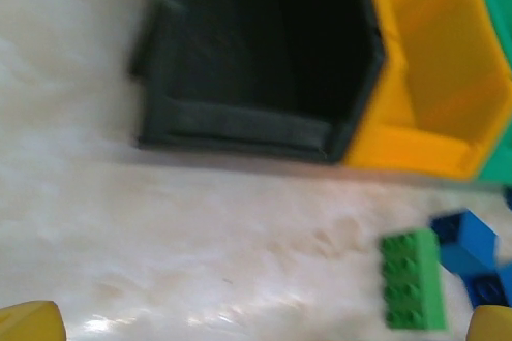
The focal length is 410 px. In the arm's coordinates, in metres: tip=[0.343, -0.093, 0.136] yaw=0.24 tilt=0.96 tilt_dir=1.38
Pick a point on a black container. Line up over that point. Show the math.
Black container: pixel (259, 58)
Where the gripper would land: (132, 332)
Gap right in the picture ≈ 0.060 m
Gap up in the picture ≈ 0.172 m
Picture right, in the arm's axes = (cos(yaw), sin(yaw)) = (cos(0.24), sin(0.24)) = (0.971, 0.238)
Picture up, in the arm's axes = (-sin(yaw), cos(yaw)) = (-0.238, 0.971)
Move = gap right × picture right + gap up × picture up = 0.060 × (0.971, 0.238) + 0.172 × (-0.238, 0.971) = (0.017, 0.181) m
Goal = tip + move = (0.343, -0.093) + (0.017, 0.181) = (0.360, 0.088) m
Length of the move = √(0.017² + 0.181²) = 0.182 m
Already lined up (within 0.02 m)? 0.182 ≥ 0.02, so no
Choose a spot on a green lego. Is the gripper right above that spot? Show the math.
Green lego: pixel (410, 270)
Where the gripper would land: (132, 332)
Gap right in the picture ≈ 0.163 m
Gap up in the picture ≈ 0.038 m
Picture right, in the arm's axes = (cos(yaw), sin(yaw)) = (cos(0.24), sin(0.24)) = (0.971, 0.238)
Picture up, in the arm's axes = (-sin(yaw), cos(yaw)) = (-0.238, 0.971)
Move = gap right × picture right + gap up × picture up = 0.163 × (0.971, 0.238) + 0.038 × (-0.238, 0.971) = (0.149, 0.076) m
Goal = tip + move = (0.343, -0.093) + (0.149, 0.076) = (0.492, -0.017) m
Length of the move = √(0.149² + 0.076²) = 0.167 m
Lined up (within 0.02 m)? 0.167 ≥ 0.02, so no
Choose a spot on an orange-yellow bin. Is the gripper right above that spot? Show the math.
Orange-yellow bin: pixel (442, 105)
Where the gripper would land: (132, 332)
Gap right in the picture ≈ 0.205 m
Gap up in the picture ≈ 0.166 m
Picture right, in the arm's axes = (cos(yaw), sin(yaw)) = (cos(0.24), sin(0.24)) = (0.971, 0.238)
Picture up, in the arm's axes = (-sin(yaw), cos(yaw)) = (-0.238, 0.971)
Move = gap right × picture right + gap up × picture up = 0.205 × (0.971, 0.238) + 0.166 × (-0.238, 0.971) = (0.160, 0.210) m
Goal = tip + move = (0.343, -0.093) + (0.160, 0.210) = (0.503, 0.117) m
Length of the move = √(0.160² + 0.210²) = 0.264 m
Lined up (within 0.02 m)? 0.264 ≥ 0.02, so no
